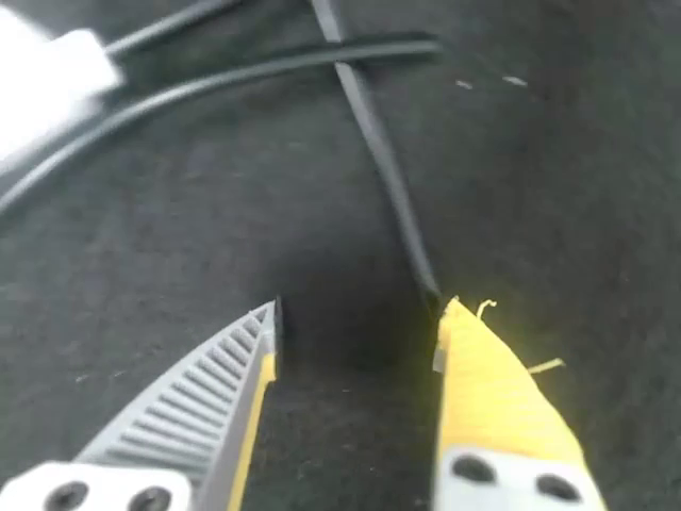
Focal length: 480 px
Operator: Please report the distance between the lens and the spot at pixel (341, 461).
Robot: 5.4 inches
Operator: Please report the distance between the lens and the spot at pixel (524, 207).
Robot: 4.9 inches
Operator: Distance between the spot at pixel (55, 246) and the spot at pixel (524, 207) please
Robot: 4.5 inches
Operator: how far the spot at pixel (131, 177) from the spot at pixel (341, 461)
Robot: 3.7 inches
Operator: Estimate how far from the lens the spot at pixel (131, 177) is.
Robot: 4.3 inches
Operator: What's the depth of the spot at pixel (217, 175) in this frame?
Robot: 4.4 inches
